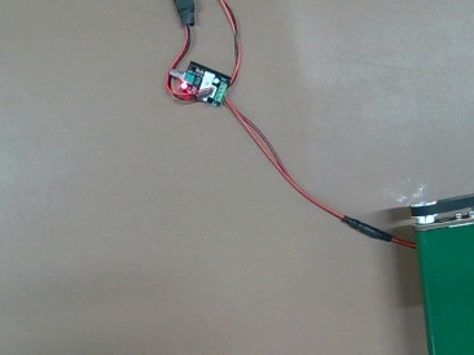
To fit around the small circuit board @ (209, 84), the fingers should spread 3.5cm.
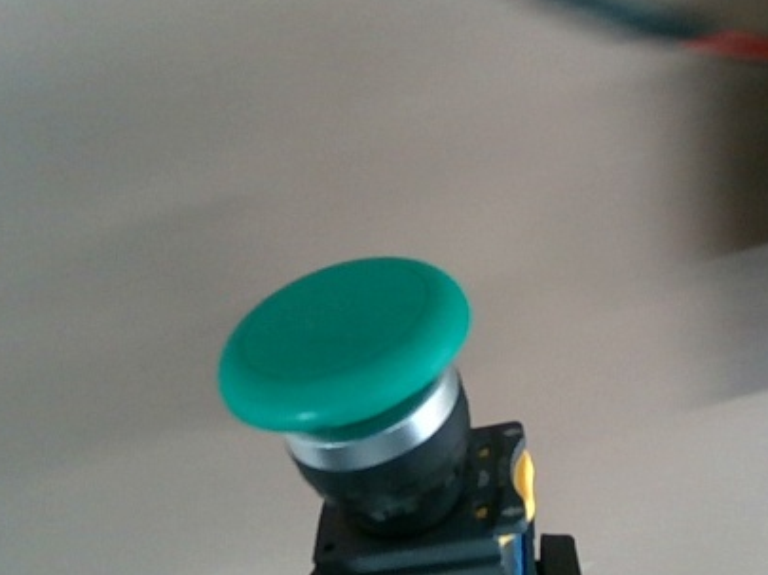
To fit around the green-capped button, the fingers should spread 4.0cm.
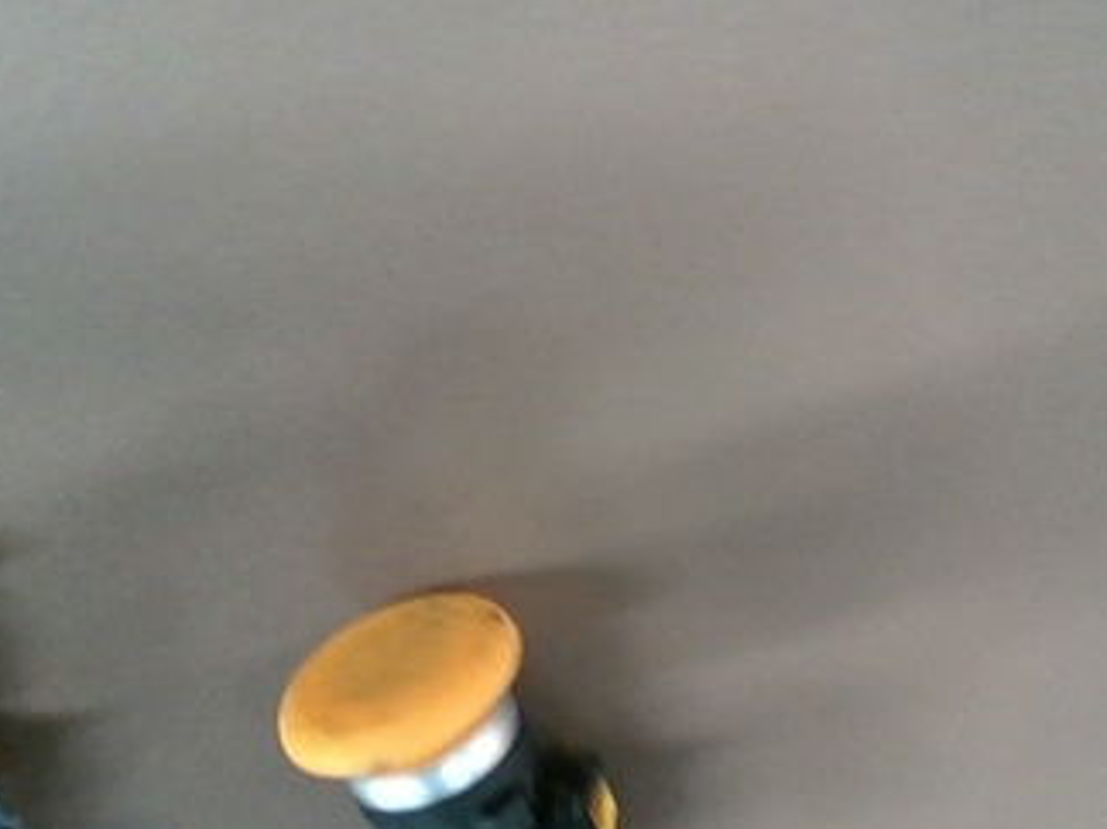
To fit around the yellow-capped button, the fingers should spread 3.9cm.
